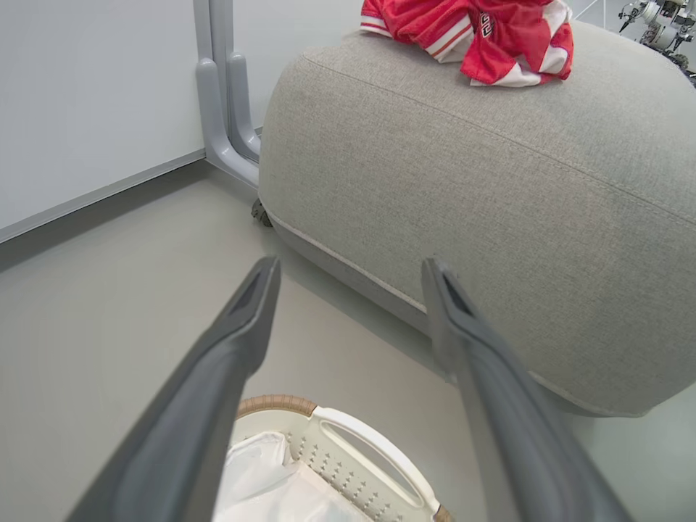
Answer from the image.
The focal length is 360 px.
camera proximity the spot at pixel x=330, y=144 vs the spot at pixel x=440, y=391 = spot at pixel x=330, y=144
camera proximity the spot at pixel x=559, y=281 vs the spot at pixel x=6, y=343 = spot at pixel x=559, y=281
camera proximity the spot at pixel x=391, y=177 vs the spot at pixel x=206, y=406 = spot at pixel x=206, y=406
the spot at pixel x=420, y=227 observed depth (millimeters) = 389
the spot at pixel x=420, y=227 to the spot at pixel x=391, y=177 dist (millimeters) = 62
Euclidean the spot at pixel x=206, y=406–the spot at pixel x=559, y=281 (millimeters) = 353
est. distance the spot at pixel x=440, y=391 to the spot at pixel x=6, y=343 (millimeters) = 596
